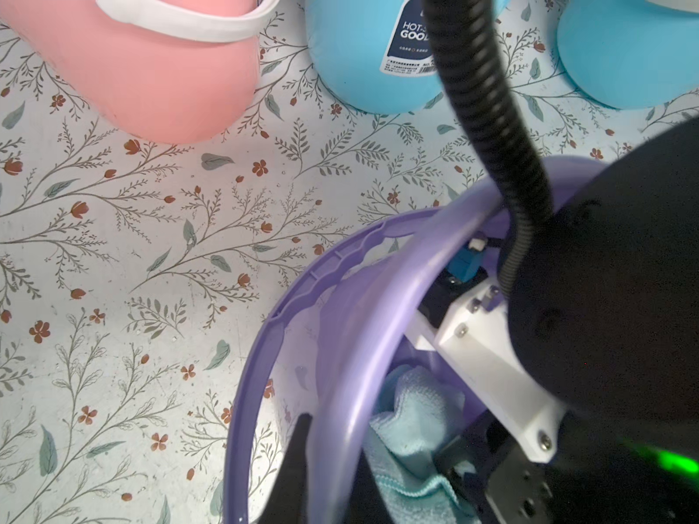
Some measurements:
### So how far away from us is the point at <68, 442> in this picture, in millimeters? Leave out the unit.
215

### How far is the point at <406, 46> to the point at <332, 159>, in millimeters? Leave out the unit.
114

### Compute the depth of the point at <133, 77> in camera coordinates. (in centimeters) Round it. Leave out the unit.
18

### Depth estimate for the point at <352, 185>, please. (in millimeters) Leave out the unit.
311

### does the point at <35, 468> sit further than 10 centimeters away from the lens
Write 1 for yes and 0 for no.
1

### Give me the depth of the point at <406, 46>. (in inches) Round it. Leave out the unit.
9

